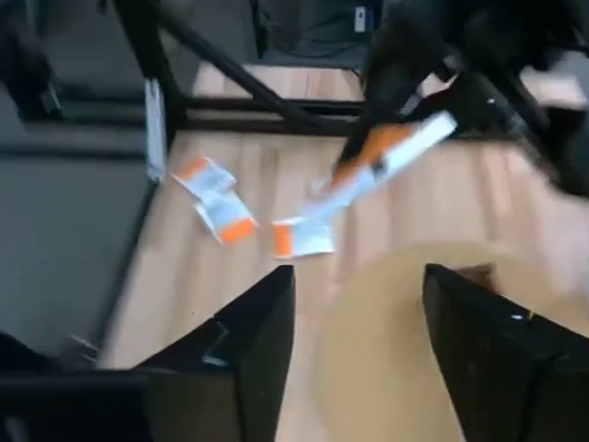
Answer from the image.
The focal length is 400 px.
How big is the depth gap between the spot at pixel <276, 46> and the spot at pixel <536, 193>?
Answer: Roughly 123.0 cm.
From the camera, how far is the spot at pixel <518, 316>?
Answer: Roughly 7.3 cm.
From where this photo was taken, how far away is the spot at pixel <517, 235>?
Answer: Roughly 58.0 cm.
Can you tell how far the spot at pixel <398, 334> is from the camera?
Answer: Roughly 51.2 cm.
